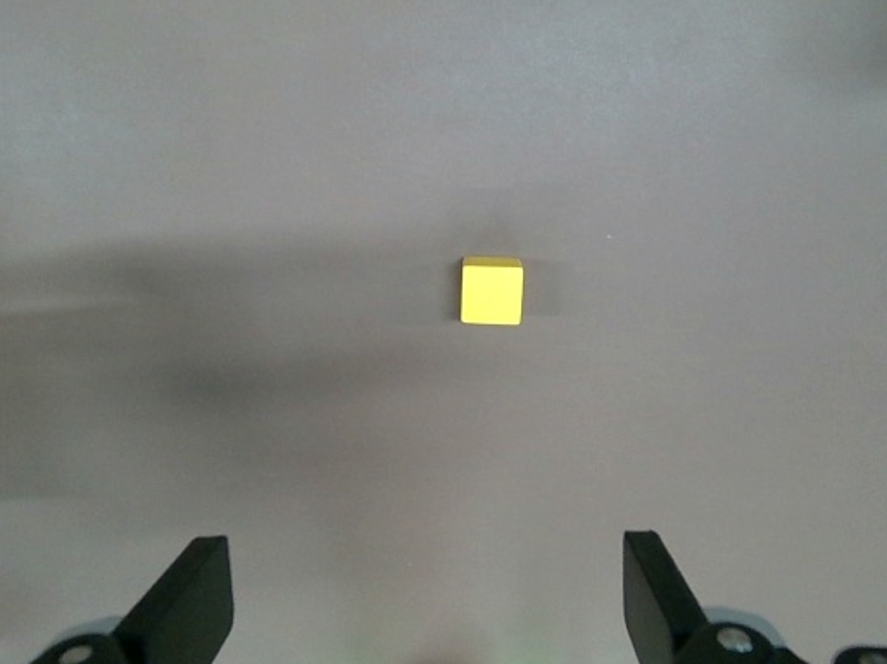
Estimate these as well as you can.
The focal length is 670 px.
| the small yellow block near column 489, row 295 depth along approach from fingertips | 39.1 centimeters |
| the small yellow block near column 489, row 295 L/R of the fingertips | Right |
